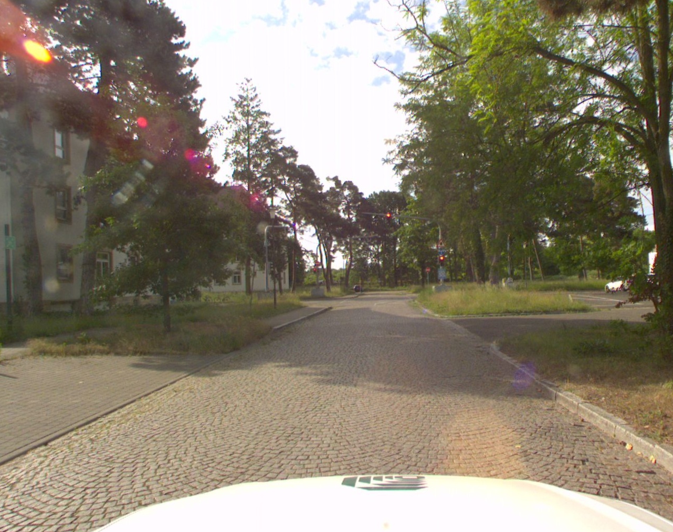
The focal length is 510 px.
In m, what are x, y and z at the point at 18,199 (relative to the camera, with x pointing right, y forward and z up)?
(-16.20, 27.76, 3.34)

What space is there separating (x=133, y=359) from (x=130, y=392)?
13.1ft

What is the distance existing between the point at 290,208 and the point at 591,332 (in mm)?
58127

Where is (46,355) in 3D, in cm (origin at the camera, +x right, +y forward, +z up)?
(-713, 1320, -221)

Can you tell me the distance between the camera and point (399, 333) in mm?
15177

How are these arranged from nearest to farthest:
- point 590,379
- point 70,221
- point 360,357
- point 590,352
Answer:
point 590,379, point 590,352, point 360,357, point 70,221

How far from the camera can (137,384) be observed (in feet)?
30.0

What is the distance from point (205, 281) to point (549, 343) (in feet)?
35.0

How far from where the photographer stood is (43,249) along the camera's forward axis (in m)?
29.4

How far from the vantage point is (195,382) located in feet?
29.7

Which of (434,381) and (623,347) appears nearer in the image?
(434,381)

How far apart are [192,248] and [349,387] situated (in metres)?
8.65

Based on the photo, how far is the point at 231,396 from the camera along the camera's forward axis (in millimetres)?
7311

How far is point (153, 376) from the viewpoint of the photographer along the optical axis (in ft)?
32.6

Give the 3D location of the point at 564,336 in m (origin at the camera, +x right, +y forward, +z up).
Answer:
(4.92, 10.54, -1.49)

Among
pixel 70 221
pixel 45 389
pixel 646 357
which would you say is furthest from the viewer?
pixel 70 221

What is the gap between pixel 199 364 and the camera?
11.2 m

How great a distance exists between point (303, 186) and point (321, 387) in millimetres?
53056

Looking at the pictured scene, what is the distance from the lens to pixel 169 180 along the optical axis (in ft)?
50.6

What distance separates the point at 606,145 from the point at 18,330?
16.9m

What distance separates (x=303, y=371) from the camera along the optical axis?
9.08 meters

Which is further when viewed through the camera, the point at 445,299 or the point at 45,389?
the point at 445,299

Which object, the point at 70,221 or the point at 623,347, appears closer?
the point at 623,347
